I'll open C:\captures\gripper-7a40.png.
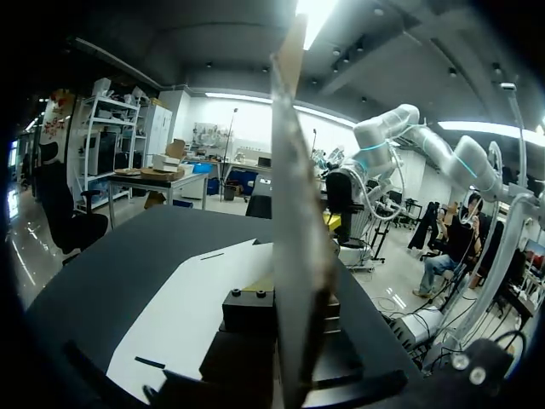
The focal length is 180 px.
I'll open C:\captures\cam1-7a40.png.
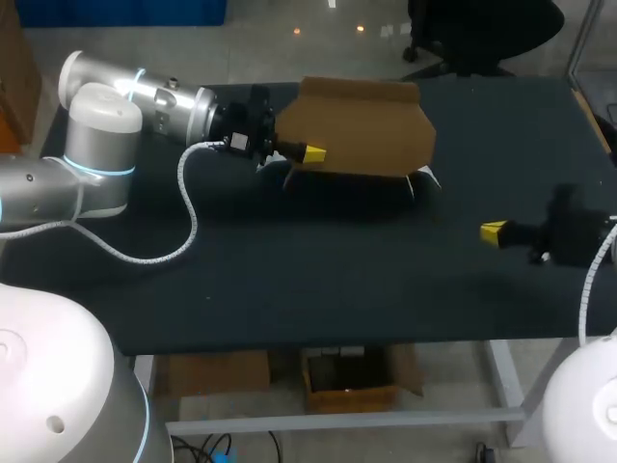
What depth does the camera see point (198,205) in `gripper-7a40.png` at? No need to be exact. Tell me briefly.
Around 3.1 m.
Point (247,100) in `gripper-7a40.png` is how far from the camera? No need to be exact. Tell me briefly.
Close to 4.2 m.
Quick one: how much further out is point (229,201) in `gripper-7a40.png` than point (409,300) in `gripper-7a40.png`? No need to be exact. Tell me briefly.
Estimated 2.3 m.
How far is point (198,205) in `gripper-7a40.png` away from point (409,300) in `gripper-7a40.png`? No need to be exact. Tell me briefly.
Around 3.5 m, point to point.
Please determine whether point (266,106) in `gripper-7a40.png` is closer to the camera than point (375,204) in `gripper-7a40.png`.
No
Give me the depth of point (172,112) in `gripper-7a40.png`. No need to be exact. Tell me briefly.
Estimated at 3.3 m.
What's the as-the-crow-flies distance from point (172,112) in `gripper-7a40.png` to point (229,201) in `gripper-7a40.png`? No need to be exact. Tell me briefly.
roughly 2.7 m
